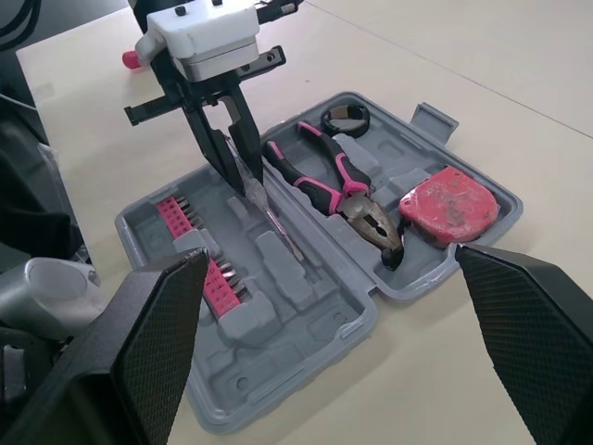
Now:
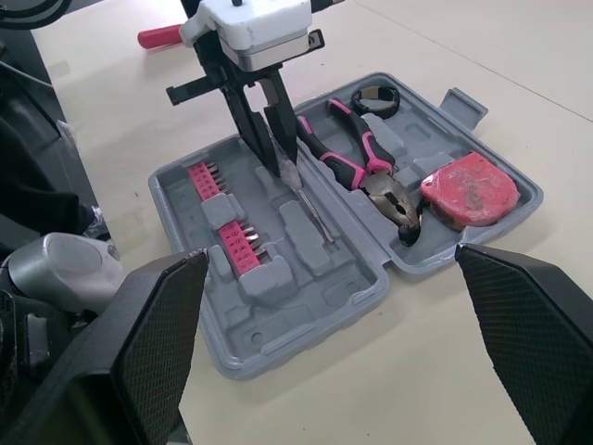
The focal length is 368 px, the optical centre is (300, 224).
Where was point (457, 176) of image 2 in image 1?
[435, 192]
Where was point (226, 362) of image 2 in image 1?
[211, 417]
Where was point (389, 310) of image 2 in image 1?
[380, 339]
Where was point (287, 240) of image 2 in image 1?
[267, 274]
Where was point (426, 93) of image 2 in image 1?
[396, 110]
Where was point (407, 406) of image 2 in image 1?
out of view
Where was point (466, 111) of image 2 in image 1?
[437, 126]
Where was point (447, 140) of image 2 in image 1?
[421, 155]
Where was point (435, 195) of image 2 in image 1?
[414, 213]
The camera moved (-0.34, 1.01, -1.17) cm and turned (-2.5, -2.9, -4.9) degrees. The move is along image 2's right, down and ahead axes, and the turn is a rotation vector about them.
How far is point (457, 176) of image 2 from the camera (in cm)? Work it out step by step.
Same point in image 1: (435, 192)
Lens distortion: small
Corrected for the turn = (435, 192) rotated by (2.5, 2.9, 4.9) degrees = (460, 188)
Disparity in y = 188 - 176 = 12 px
Pixels from centre = 188 - 224 = -36 px
Depth = (focal length * move down - pixels from centre * move ahead) / disparity = (368 * 1.01 - (-36) * (-1.17)) / 12 = (371.68 - 42.12) / 12 = 329.56 / 12 = 27.5 cm
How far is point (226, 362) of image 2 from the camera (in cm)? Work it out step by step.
Same point in image 1: (211, 417)
Lens distortion: small
Corrected for the turn = (211, 417) rotated by (2.5, 2.9, 4.9) degrees = (217, 388)
Disparity in y = 388 - 362 = 26 px
Pixels from centre = 388 - 224 = 164 px
Depth = (focal length * move down - pixels from centre * move ahead) / disparity = (368 * 1.01 - 164 * (-1.17)) / 26 = (371.68 - (-191.88)) / 26 = 563.56 / 26 = 21.7 cm
